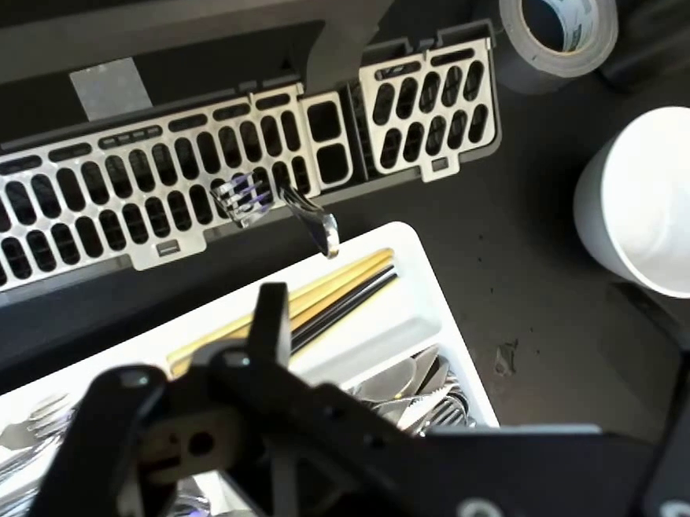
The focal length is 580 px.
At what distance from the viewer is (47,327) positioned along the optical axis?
425 millimetres

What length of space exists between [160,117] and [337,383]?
238 millimetres

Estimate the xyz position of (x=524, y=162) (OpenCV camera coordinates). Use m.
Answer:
(0.167, -0.090, 0.537)

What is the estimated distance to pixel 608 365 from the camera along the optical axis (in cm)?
54.9

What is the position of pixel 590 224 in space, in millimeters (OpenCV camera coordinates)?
(210, -29, 495)

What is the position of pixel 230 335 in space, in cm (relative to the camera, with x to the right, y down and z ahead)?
(-9.2, 6.2, 46.3)

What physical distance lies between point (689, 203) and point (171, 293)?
18.71 inches

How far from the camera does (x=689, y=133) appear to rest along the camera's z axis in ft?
1.66

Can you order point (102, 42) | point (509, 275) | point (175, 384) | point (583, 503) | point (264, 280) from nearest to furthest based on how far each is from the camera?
point (583, 503) < point (175, 384) < point (102, 42) < point (264, 280) < point (509, 275)

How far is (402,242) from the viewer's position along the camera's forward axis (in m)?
0.47

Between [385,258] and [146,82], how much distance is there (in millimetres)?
236

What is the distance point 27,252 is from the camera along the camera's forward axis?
0.979 ft

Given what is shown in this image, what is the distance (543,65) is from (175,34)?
14.13 inches

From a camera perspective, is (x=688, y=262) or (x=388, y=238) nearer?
(x=388, y=238)

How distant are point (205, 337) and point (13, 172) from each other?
0.659ft

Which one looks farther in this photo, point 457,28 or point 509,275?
point 509,275

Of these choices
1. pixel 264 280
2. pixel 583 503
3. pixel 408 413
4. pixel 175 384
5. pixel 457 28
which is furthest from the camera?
pixel 408 413

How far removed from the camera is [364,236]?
447 millimetres

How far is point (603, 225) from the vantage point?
18.51 inches

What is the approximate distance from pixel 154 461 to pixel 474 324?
433 millimetres

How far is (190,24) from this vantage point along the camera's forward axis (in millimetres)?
228

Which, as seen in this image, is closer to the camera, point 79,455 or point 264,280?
point 79,455

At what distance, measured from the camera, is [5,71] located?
21.4cm
